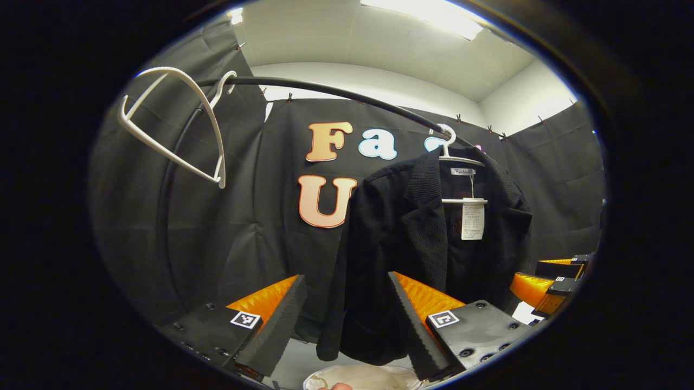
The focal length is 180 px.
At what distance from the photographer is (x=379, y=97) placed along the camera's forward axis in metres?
1.40

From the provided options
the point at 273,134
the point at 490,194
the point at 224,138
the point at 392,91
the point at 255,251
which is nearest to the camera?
the point at 490,194

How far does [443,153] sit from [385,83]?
1754 millimetres

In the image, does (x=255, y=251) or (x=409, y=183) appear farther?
(x=255, y=251)

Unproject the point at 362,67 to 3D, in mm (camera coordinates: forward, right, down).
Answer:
(1505, 201, -1768)

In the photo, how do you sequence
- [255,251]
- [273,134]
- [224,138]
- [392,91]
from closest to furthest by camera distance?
[224,138]
[255,251]
[273,134]
[392,91]

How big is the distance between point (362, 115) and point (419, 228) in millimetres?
1042

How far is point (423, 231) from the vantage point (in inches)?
10.31

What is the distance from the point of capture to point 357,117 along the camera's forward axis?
3.422 feet

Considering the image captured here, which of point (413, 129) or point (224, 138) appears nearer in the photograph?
point (224, 138)

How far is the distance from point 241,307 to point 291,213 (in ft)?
3.01

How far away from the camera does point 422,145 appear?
0.98 m

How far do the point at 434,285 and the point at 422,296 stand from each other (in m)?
0.18

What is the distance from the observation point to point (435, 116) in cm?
107.7

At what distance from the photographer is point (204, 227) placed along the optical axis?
538mm

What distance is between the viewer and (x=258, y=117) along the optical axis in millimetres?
935

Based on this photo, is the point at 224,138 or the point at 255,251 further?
the point at 255,251

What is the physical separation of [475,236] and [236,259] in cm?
97.8

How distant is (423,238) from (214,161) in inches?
32.79

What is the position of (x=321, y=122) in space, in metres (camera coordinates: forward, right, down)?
(1.037, -0.160, -0.564)

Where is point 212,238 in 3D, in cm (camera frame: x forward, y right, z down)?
(58.5, -59.4, 20.5)

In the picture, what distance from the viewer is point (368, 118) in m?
1.04

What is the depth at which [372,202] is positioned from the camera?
0.33 m
